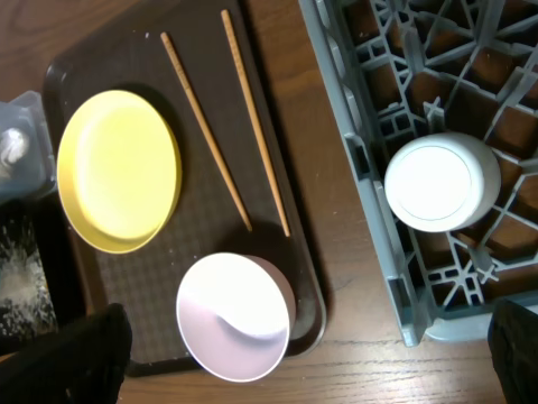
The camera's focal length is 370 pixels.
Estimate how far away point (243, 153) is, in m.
0.372
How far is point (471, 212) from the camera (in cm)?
20.8
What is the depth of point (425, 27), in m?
0.297
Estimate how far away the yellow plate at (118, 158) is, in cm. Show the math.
True size ≈ 18.4 cm
Edge pixels: (119, 91), (119, 253)
Size in the image = 253 - 91 = 162 px
Distance from the camera = focal length * true size / size in the image = 370 * 18.4 / 162 = 42.0 cm
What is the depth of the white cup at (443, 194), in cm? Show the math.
True size ≈ 5.5 cm
Edge pixels: (435, 135), (449, 228)
Size in the image = sqrt((449 - 435)^2 + (228 - 135)^2) = 94 px
Distance from the camera = focal length * true size / size in the image = 370 * 5.5 / 94 = 21.6 cm
